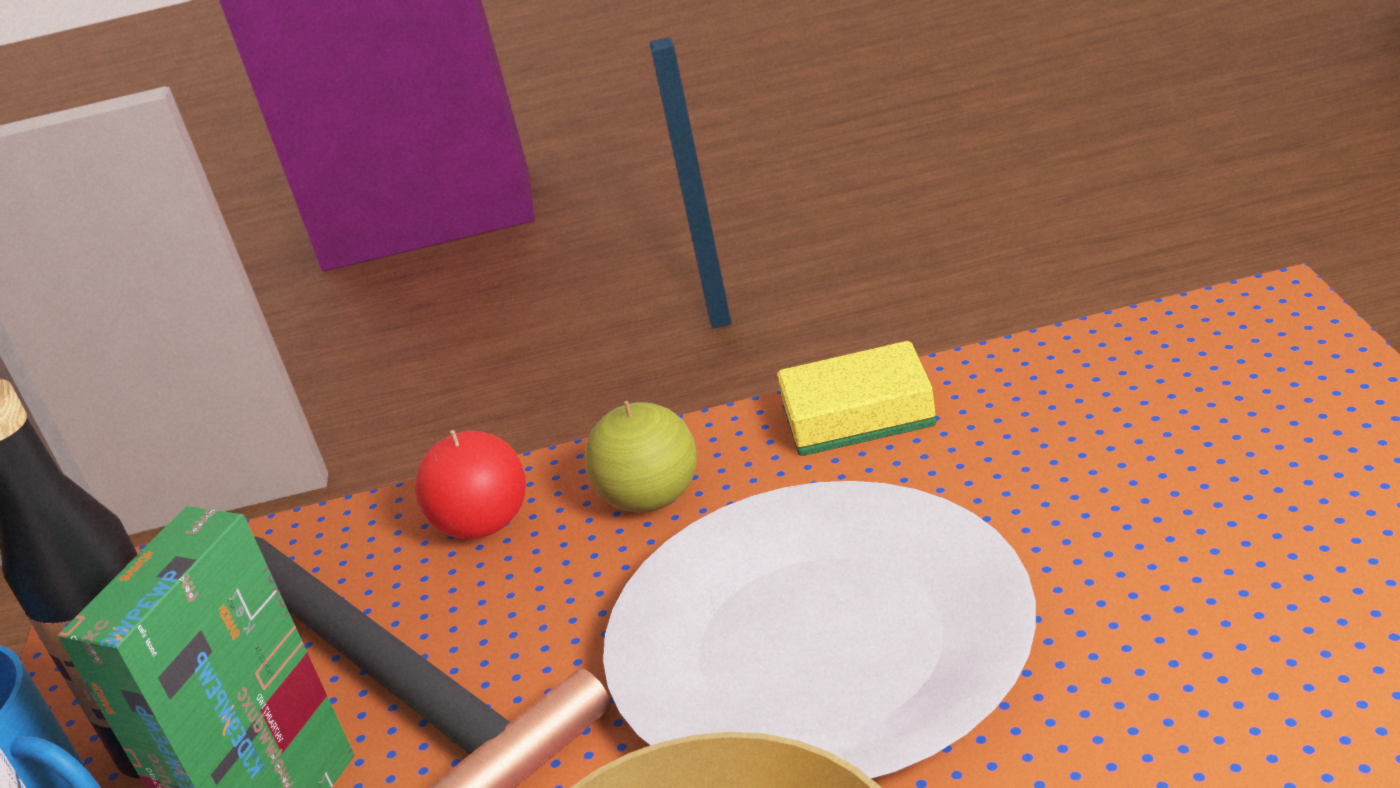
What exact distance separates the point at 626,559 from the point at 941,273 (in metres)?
1.93

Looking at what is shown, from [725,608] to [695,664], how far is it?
44mm

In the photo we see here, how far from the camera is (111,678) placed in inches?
25.80

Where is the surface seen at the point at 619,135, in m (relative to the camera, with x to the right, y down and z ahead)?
(-0.186, -0.597, 3.487)

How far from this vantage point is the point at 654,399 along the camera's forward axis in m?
2.57

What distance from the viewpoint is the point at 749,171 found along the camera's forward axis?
321.1 centimetres

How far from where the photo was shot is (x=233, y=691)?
704mm

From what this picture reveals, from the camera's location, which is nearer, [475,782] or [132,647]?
[132,647]

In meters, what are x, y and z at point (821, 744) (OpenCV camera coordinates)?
(0.059, 0.170, 0.731)

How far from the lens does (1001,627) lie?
0.76 meters

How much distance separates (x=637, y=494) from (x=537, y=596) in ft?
0.27

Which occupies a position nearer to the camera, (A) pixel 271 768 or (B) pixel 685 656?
(A) pixel 271 768

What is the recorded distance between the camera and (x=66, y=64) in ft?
15.44

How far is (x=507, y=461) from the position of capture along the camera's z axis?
905 millimetres

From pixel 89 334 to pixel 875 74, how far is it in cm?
190.3

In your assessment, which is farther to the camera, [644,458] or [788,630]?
[644,458]

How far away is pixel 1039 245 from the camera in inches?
108.10
